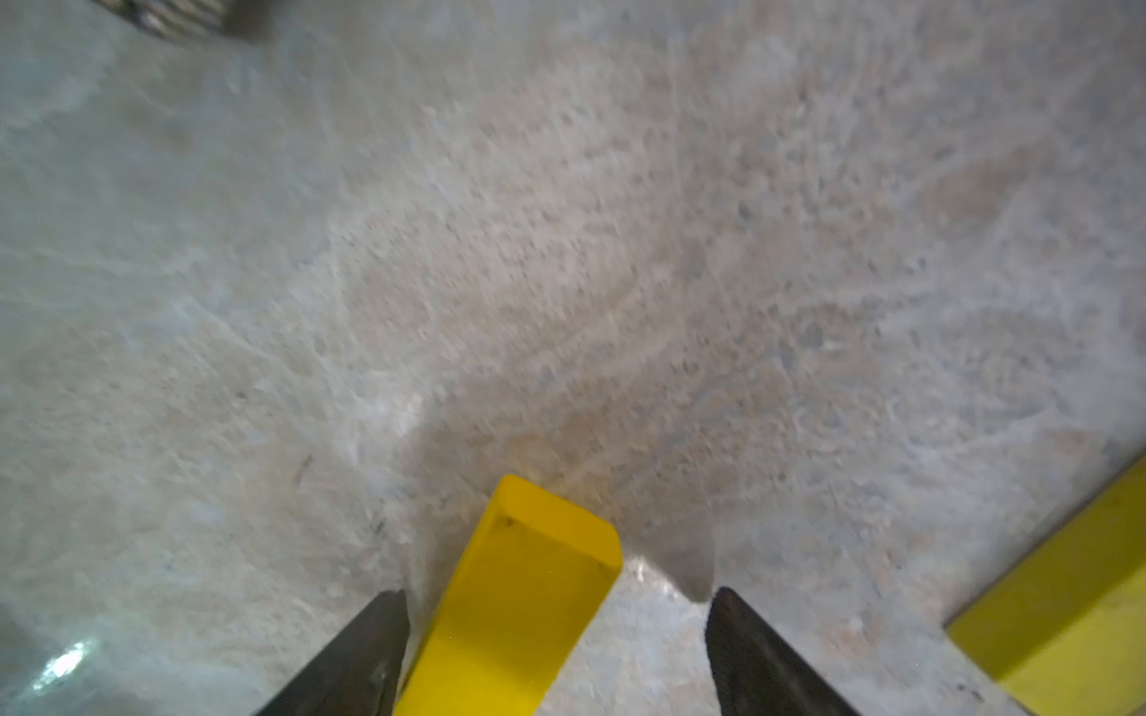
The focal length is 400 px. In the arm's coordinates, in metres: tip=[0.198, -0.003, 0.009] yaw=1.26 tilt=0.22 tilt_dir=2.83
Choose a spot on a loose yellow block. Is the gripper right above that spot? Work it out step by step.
Loose yellow block: pixel (520, 607)
Going straight down, the gripper lands at: (556, 601)
Gap right in the image ≈ -0.007 m
Gap up in the image ≈ 0.010 m
Image right, in the arm's axes = (cos(yaw), sin(yaw)) = (cos(1.26), sin(1.26)) = (0.306, 0.952)
Image up, in the arm's axes = (-sin(yaw), cos(yaw)) = (-0.952, 0.306)
Move = gap right · image right + gap up · image up = -0.007 · (0.306, 0.952) + 0.010 · (-0.952, 0.306) = (-0.012, -0.004) m
New position = tip + move = (0.198, -0.003) + (-0.012, -0.004) = (0.186, -0.007) m
Distance to move = √((-0.012)² + (-0.004)²) = 0.013 m
Lined up (within 0.02 m)? 0.013 < 0.02, so yes
